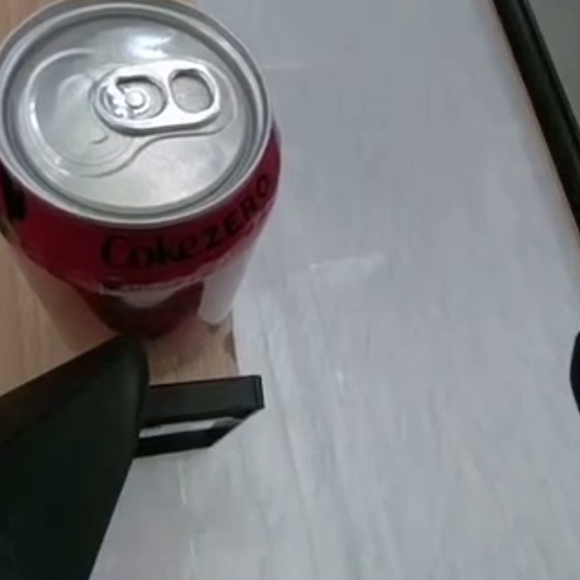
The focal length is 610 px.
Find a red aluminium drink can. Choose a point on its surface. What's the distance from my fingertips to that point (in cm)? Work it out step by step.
Where the fingertips would meet: at (367, 375), depth: about 10.9 cm
Red aluminium drink can: at (127, 145), depth: about 11.4 cm
Ahead = object depth - fingertip depth = 11.4 - 10.9 = 0.5 cm
Right of the fingertips: about -4.5 cm
Down from the fingertips: about -4.2 cm
Straight-line distance = sqrt(ahead^2 + right^2 + down^2) = sqrt(0.5^2 + (-4.5)^2 + (-4.2)^2) = 6.2 cm
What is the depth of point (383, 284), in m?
0.422
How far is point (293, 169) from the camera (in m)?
0.440
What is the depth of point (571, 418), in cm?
41.8
